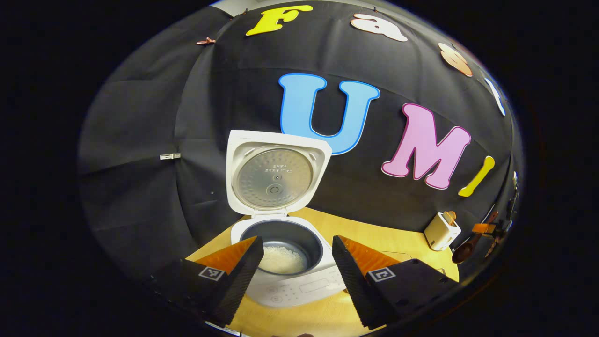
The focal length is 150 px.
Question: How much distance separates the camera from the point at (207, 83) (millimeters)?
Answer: 465 mm

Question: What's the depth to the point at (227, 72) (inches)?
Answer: 17.5 in

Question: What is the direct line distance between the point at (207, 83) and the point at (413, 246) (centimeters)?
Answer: 128.9 cm

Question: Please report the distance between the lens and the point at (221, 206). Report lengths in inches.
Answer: 28.3 in

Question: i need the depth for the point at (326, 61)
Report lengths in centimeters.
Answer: 35.4 cm

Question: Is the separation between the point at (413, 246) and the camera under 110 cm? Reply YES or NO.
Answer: YES

